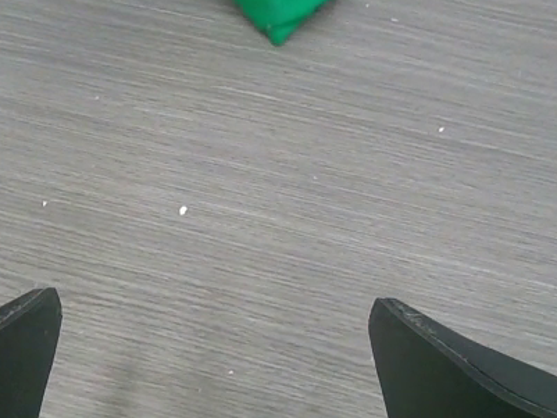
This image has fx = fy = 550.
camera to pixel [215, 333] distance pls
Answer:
Estimated at 28.5 centimetres.
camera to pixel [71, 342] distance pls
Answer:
Estimated at 27.3 centimetres.
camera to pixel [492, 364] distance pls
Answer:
Estimated at 9.9 centimetres.
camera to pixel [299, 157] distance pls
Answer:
Estimated at 33.9 centimetres.
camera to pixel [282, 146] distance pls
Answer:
Estimated at 34.0 centimetres.
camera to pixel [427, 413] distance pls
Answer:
Estimated at 11.2 centimetres.
